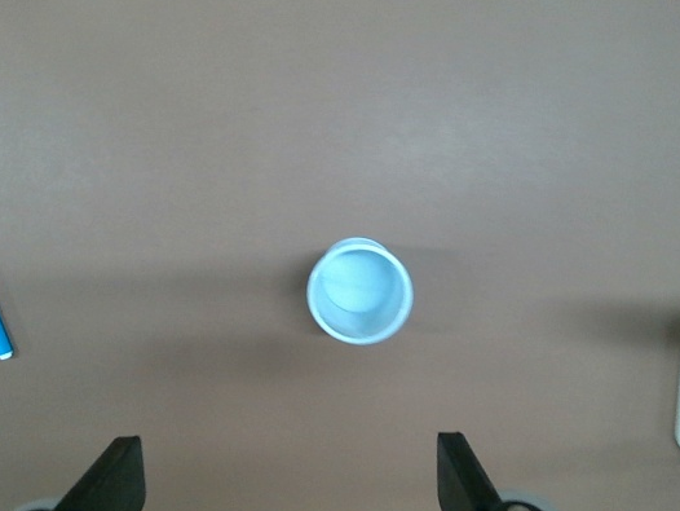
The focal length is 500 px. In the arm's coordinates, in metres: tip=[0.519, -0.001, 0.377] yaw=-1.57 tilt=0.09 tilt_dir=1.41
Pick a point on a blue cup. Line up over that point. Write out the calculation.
Blue cup: at (360, 291)
Spot straight below the gripper: (341, 284)
Offset right in the image ≈ 0.018 m
Offset up in the image ≈ -0.007 m
Image right, in the arm's axes = (cos(yaw), sin(yaw)) = (cos(-1.57), sin(-1.57)) = (0.001, -1.000)
Image up, in the arm's axes = (-sin(yaw), cos(yaw)) = (1.000, 0.001)
Move = offset right × image right + offset up × image up = 0.018 × (0.001, -1.000) + (-0.007) × (1.000, 0.001) = (-0.007, -0.018) m
Target = tip + move = (0.519, -0.001) + (-0.007, -0.018) = (0.512, -0.019) m
Length of the move = √((-0.007)² + (-0.018)²) = 0.019 m
Lined up before moving (within 0.02 m)? 0.019 < 0.02, so yes
